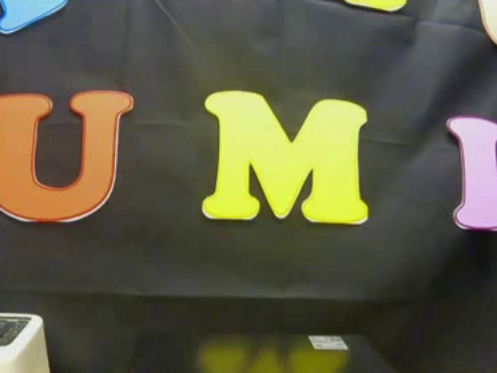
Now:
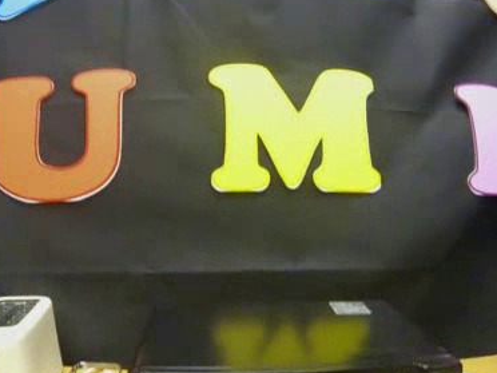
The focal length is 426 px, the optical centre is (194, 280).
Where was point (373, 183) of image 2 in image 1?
[360, 215]
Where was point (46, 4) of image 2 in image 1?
[48, 19]
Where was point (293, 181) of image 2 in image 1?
[282, 210]
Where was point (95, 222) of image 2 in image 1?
[88, 243]
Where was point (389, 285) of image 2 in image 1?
[369, 317]
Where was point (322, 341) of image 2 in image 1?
[301, 369]
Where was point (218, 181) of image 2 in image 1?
[209, 208]
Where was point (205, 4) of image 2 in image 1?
[205, 28]
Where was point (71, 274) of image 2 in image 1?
[62, 294]
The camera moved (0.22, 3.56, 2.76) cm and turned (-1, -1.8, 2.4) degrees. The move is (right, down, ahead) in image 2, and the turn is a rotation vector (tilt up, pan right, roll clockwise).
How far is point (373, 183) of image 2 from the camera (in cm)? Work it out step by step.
Same point in image 1: (360, 215)
Lens distortion: too large to triangulate
Depth: about 77.4 cm
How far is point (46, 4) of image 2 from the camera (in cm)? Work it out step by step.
Same point in image 1: (48, 19)
Lens distortion: too large to triangulate
Depth: about 66.8 cm
